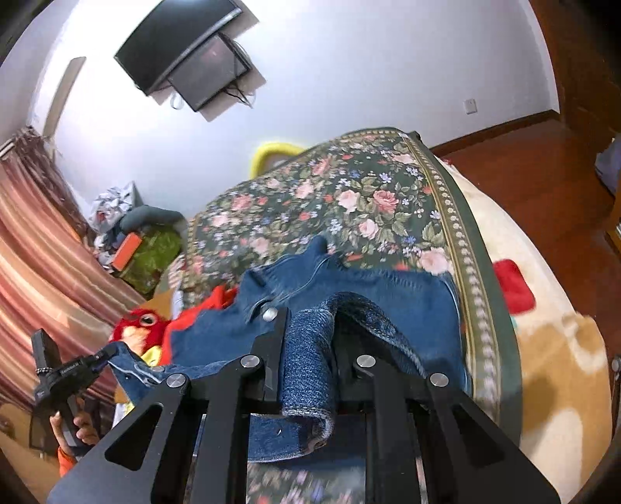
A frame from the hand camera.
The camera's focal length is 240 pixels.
Can you measure the point at 499,258 to the point at 239,275?
[1] 568 millimetres
[2] 941 millimetres
Answer: [1]
For this image, determine the depth of the point at 239,275.
[1] 976 millimetres
[2] 601 millimetres
[3] 1586 millimetres
Answer: [2]
what is distance of the point at 151,327 to the camera
[1] 675 millimetres
[2] 343 millimetres
Answer: [1]
Is the point at 499,258 nearer to the point the photo was taken from than the point at 476,200?
[1] No
[2] Yes
Answer: [2]
Tell me how far into the scene the point at 340,104 sits, measured from the camera.
[1] 1103 millimetres
[2] 2215 millimetres
[3] 274 millimetres
[4] 550 millimetres
Answer: [1]
Report the depth value at the point at 406,211.
[1] 1026 millimetres
[2] 647 millimetres
[3] 1627 millimetres
[4] 408 millimetres
Answer: [4]
The point at 159,80 is how far from the camera?
[1] 564 millimetres
[2] 874 millimetres
Answer: [2]
